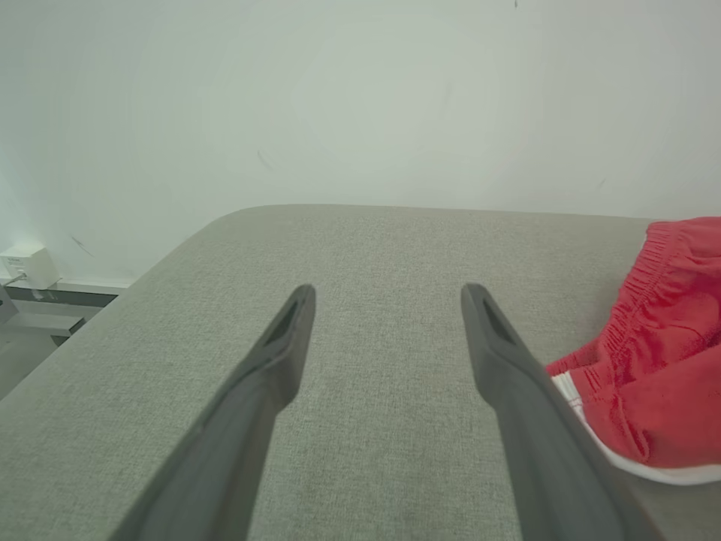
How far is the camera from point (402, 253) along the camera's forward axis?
36.8 centimetres

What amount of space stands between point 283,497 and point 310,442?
3.2 centimetres

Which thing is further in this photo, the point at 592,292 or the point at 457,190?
the point at 457,190

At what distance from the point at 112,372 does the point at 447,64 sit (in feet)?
1.878

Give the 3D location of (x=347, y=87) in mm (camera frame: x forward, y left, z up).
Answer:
(592, 20, 292)

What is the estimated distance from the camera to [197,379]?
255mm

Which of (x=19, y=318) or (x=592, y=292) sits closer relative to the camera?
(x=592, y=292)

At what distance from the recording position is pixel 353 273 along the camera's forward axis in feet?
1.132

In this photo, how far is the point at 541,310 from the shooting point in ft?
0.911

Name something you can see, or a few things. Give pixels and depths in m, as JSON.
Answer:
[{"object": "white box", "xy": [26, 265], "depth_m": 0.856}]

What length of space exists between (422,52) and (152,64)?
447 millimetres

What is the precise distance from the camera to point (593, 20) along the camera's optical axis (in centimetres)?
49.1

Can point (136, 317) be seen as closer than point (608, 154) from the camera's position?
Yes

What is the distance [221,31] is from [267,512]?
0.667 metres

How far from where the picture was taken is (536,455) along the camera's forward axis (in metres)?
0.063

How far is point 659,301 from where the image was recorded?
0.222 m

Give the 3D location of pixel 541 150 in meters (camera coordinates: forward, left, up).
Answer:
(0.581, -0.297, 0.197)

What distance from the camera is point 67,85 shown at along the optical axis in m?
0.673
